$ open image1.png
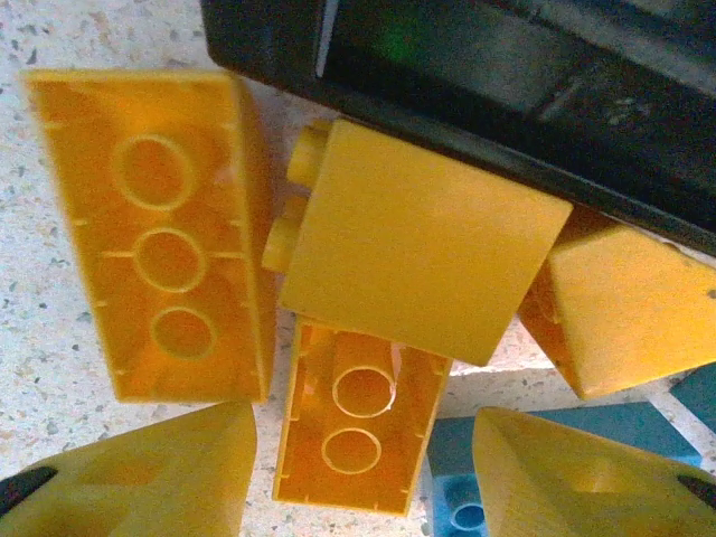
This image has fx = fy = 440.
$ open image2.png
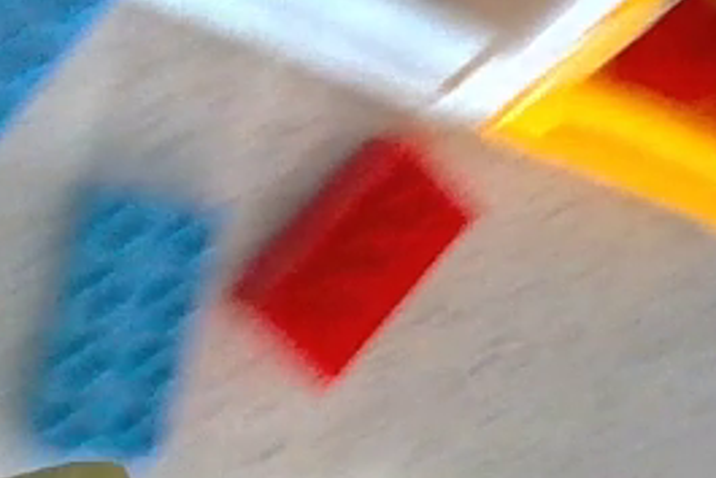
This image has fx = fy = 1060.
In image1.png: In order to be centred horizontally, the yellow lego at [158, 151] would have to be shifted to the right.
